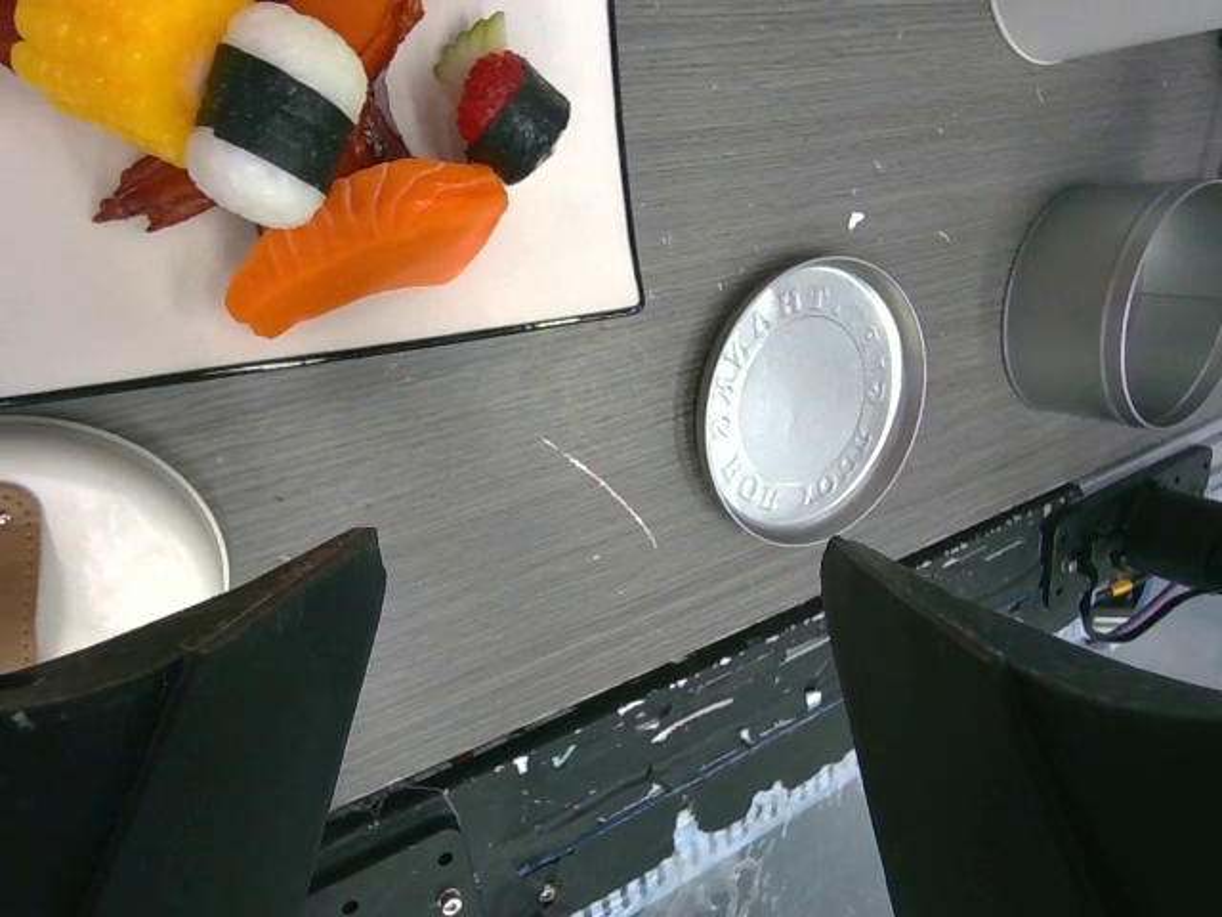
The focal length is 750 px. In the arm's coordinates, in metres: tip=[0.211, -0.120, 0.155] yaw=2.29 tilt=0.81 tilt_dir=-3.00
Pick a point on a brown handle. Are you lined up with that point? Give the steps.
Brown handle: at (20, 505)
Spot straight below the gripper: (408, 426)
Error right in the image ≈ -0.111 m
Error up in the image ≈ -0.007 m
Image right, in the arm's axes = (cos(yaw), sin(yaw)) = (cos(2.29), sin(2.29)) = (-0.659, 0.752)
Image up, in the arm's axes = (-sin(yaw), cos(yaw)) = (-0.752, -0.659)
Move = error right × image right + error up × image up = -0.111 × (-0.659, 0.752) + (-0.007) × (-0.752, -0.659) = (0.078, -0.079) m
Goal = tip + move = (0.211, -0.120) + (0.078, -0.079) = (0.289, -0.199) m
Length of the move = √(0.078² + (-0.079)²) = 0.111 m
Lined up (within 0.02 m)? 0.111 ≥ 0.02, so no
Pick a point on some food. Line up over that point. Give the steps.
Food: at (401, 224)
Spot straight below the gripper: (408, 426)
Error right in the image ≈ -0.013 m
Error up in the image ≈ 0.066 m
Image right, in the arm's axes = (cos(yaw), sin(yaw)) = (cos(2.29), sin(2.29)) = (-0.659, 0.752)
Image up, in the arm's axes = (-sin(yaw), cos(yaw)) = (-0.752, -0.659)
Move = error right × image right + error up × image up = -0.013 × (-0.659, 0.752) + 0.066 × (-0.752, -0.659) = (-0.041, -0.053) m
Goal = tip + move = (0.211, -0.120) + (-0.041, -0.053) = (0.170, -0.173) m
Length of the move = √((-0.041)² + (-0.053)²) = 0.067 m
Lined up already (within 0.02 m)? 0.067 ≥ 0.02, so no
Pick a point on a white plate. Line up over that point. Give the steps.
White plate: at (134, 543)
Spot straight below the gripper: (408, 426)
Error right in the image ≈ -0.087 m
Error up in the image ≈ -0.023 m
Image right, in the arm's axes = (cos(yaw), sin(yaw)) = (cos(2.29), sin(2.29)) = (-0.659, 0.752)
Image up, in the arm's axes = (-sin(yaw), cos(yaw)) = (-0.752, -0.659)
Move = error right × image right + error up × image up = -0.087 × (-0.659, 0.752) + (-0.023) × (-0.752, -0.659) = (0.075, -0.050) m
Goal = tip + move = (0.211, -0.120) + (0.075, -0.050) = (0.286, -0.170) m
Length of the move = √(0.075² + (-0.050)²) = 0.090 m
Lined up already (within 0.02 m)? 0.090 ≥ 0.02, so no
